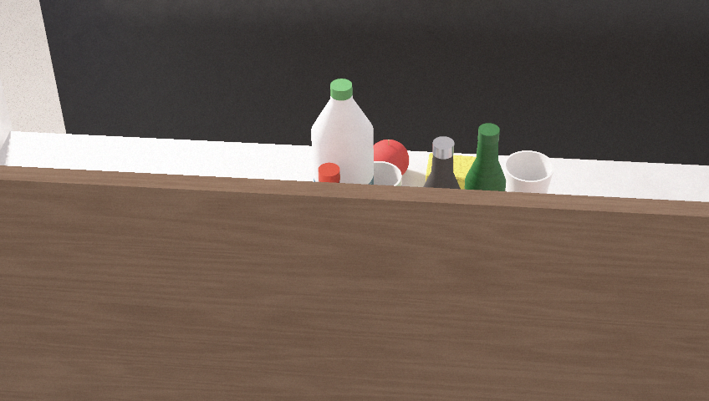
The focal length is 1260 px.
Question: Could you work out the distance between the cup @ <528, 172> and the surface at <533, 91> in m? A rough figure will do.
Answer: 0.4 meters

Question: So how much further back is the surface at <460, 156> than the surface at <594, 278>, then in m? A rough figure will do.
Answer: 0.9 meters

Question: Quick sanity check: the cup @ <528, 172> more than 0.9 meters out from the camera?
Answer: yes

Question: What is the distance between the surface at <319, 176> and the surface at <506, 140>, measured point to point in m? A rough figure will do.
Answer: 0.8 meters

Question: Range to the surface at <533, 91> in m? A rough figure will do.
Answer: 2.4 meters

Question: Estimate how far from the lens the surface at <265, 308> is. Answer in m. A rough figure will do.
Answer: 1.2 meters

